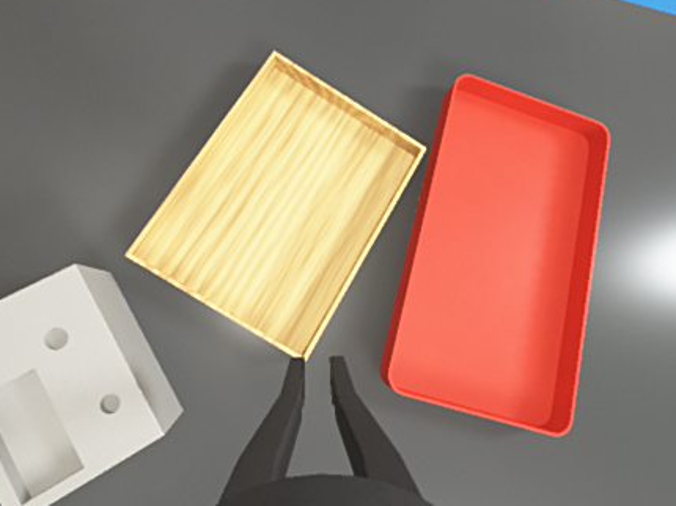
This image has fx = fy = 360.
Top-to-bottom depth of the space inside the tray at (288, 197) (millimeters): 13 millimetres
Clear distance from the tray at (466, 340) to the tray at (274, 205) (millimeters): 9 millimetres
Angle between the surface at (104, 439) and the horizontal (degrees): 0 degrees
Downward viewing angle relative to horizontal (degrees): 75 degrees
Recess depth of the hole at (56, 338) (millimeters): 4 millimetres
